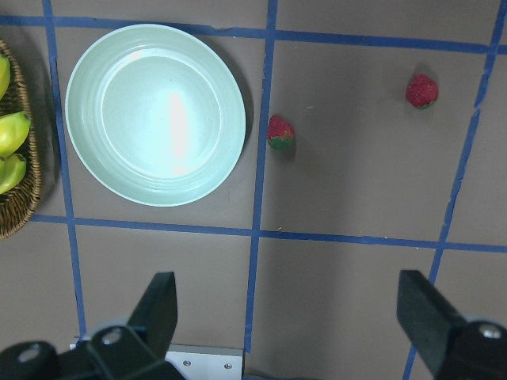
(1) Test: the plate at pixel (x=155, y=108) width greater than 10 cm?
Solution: Yes.
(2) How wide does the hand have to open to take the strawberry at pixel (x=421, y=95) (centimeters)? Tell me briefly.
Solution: Close to 3 cm.
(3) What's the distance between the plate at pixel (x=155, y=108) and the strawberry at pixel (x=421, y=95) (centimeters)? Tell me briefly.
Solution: 29 cm or so.
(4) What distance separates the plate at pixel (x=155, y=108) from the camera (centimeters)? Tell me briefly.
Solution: Depth: 42 cm.
